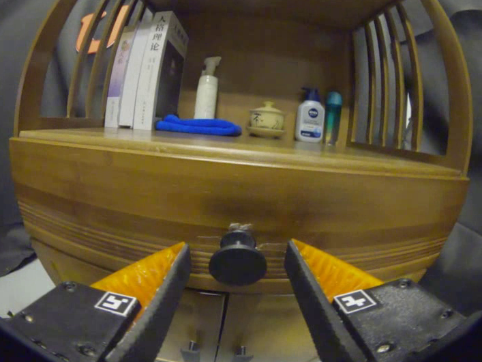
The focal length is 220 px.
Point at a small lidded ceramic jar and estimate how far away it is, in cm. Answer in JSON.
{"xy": [266, 117], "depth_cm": 42.1}
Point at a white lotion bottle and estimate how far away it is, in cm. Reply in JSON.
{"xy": [309, 117], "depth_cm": 46.1}
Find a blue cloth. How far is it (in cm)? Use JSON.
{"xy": [198, 126], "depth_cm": 35.2}
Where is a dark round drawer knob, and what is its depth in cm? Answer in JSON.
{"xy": [238, 261], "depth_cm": 11.7}
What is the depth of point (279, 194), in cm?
15.2
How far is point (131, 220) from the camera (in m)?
0.155
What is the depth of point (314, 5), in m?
0.358
